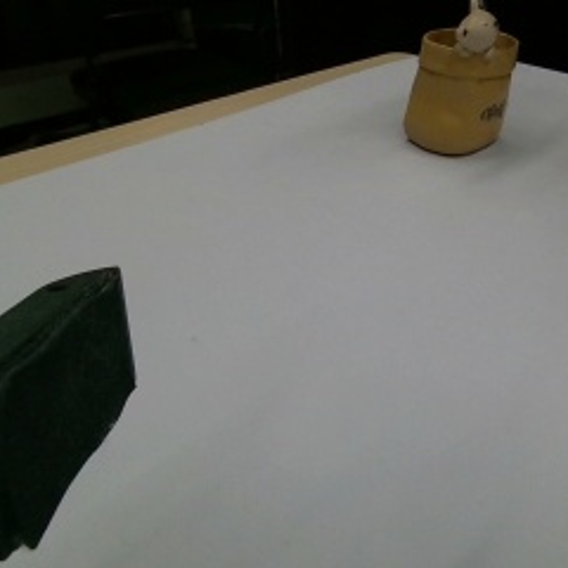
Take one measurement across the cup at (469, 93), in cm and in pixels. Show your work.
Actual size ≈ 7.4 cm
Opposite edges: (412, 81), (507, 101)
Apparent size = √((507 − 412)² + (101 − 81)²) = 97 px
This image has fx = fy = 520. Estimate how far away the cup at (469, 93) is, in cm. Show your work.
Depth = focal length × actual size / apparent size = 520 × 7.4 / 97 = 39.7 cm
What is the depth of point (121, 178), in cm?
36.8
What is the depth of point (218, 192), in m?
0.352
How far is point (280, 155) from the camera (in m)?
0.402
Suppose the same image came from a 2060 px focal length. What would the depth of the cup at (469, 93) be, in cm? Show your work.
Depth = focal length × actual size / apparent size = 2060 × 7.4 / 97 = 157.2 cm
